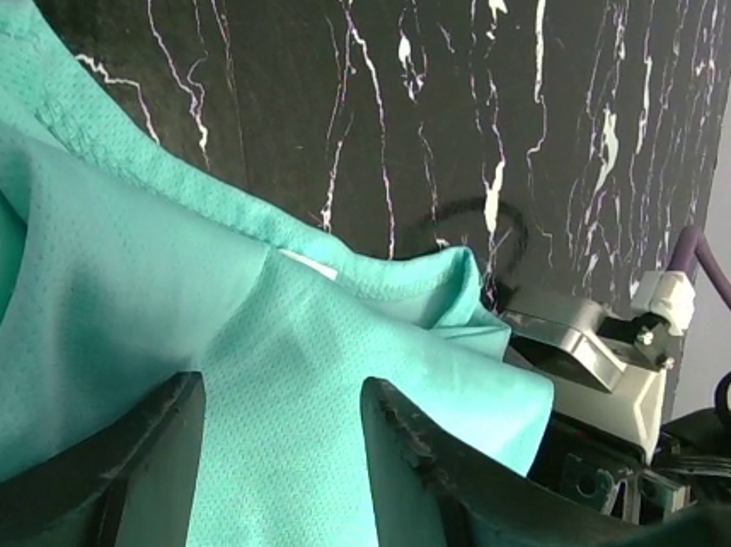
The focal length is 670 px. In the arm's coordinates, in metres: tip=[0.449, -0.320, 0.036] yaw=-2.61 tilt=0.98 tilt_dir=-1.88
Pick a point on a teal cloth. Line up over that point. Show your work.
Teal cloth: pixel (17, 263)
Going straight down, the gripper lands at: (250, 383)
Offset right in the image ~ -0.052 m
Offset up in the image ~ 0.035 m
Image right, in the arm's axes = (cos(yaw), sin(yaw)) = (cos(-2.61), sin(-2.61)) = (-0.862, -0.507)
Image up, in the arm's axes = (-sin(yaw), cos(yaw)) = (0.507, -0.862)
Move = offset right * image right + offset up * image up = -0.052 * (-0.862, -0.507) + 0.035 * (0.507, -0.862) = (0.063, -0.004) m
New position = tip + move = (0.449, -0.320) + (0.063, -0.004) = (0.512, -0.324) m
Length of the move = sqrt(0.063**2 + (-0.004)**2) = 0.063 m
Lined up already (within 0.02 m)? 0.063 >= 0.02, so no
